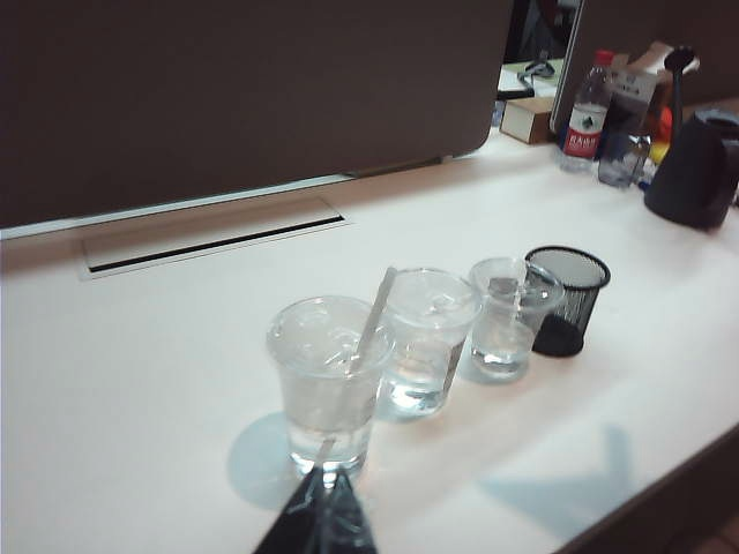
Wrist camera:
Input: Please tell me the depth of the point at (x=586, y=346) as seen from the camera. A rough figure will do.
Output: Approximately 0.63m.
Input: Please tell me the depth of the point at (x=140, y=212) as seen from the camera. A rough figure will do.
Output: Approximately 0.83m.
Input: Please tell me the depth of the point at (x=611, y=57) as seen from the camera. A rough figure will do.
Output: Approximately 1.00m.
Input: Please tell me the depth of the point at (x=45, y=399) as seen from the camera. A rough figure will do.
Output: Approximately 0.50m.
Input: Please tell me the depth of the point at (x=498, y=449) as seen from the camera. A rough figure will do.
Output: Approximately 0.49m.
